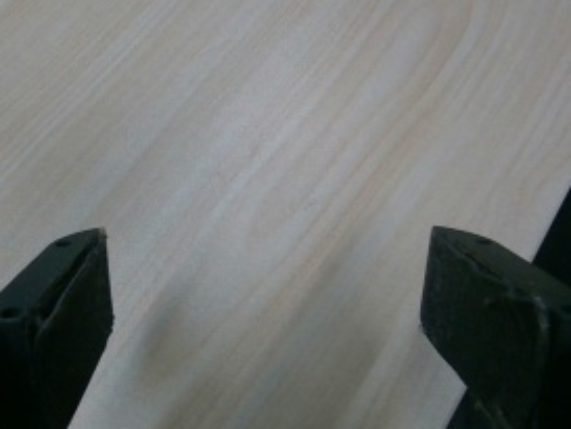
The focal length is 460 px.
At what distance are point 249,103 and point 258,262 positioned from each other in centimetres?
5.2

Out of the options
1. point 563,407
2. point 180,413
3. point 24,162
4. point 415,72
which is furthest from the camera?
point 415,72

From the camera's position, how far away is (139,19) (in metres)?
0.154

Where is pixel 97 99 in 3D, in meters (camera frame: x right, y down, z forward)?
(-0.061, -0.037, 0.142)

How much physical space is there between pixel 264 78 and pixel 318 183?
4.1 centimetres

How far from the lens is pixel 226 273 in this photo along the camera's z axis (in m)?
0.124

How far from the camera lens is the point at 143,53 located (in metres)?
0.149

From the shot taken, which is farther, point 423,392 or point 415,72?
point 415,72

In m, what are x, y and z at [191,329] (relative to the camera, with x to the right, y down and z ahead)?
(-0.025, 0.031, 0.118)

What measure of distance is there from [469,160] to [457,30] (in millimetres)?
49

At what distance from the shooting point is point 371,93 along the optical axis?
5.86 inches

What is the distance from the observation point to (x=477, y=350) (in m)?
0.083

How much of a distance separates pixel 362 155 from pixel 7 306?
10.5 centimetres

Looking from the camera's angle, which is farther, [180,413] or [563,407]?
[180,413]

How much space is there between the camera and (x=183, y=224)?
0.128m

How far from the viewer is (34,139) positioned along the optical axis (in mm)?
135

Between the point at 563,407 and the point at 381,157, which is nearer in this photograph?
the point at 563,407

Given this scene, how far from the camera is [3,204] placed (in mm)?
127

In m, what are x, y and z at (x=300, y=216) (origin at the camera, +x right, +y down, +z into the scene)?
(0.004, 0.001, 0.132)

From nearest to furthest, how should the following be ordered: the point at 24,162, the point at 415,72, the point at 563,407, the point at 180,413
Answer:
the point at 563,407, the point at 180,413, the point at 24,162, the point at 415,72

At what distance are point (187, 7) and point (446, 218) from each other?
0.365 ft

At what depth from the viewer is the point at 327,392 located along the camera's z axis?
4.54 inches

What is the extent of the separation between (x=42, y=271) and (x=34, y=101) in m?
0.090
